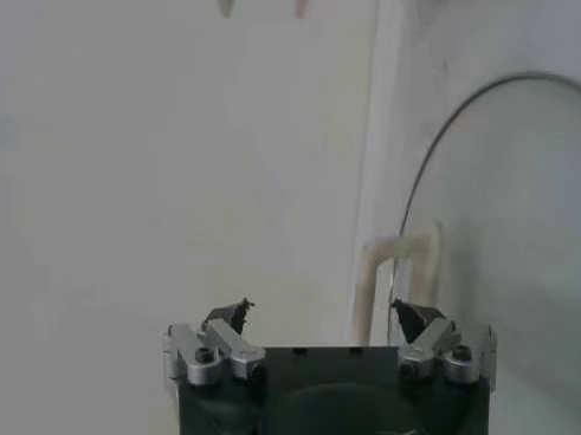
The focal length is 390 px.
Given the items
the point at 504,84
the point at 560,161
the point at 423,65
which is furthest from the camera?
the point at 423,65

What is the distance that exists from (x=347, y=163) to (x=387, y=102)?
0.146 m

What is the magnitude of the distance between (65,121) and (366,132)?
44.8 centimetres

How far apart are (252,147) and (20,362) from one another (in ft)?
1.493

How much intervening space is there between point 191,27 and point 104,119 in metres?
0.191

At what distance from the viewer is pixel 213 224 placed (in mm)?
609

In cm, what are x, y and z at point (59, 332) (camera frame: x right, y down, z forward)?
(-33.4, 16.7, 56.8)

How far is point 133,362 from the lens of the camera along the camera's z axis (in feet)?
1.924

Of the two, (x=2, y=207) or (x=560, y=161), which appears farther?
(x=2, y=207)

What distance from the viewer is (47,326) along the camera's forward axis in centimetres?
56.5

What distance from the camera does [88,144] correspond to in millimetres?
577

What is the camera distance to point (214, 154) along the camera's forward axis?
0.603 meters

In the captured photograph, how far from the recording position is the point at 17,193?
0.560 metres

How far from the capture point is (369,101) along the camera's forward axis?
61.1 cm

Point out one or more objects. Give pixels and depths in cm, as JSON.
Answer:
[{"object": "handle", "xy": [426, 263], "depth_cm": 23.1}]

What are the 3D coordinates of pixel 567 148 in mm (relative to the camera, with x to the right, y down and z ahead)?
(126, -31, 172)

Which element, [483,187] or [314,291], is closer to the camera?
[483,187]

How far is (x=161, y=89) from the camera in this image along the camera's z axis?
0.591 meters
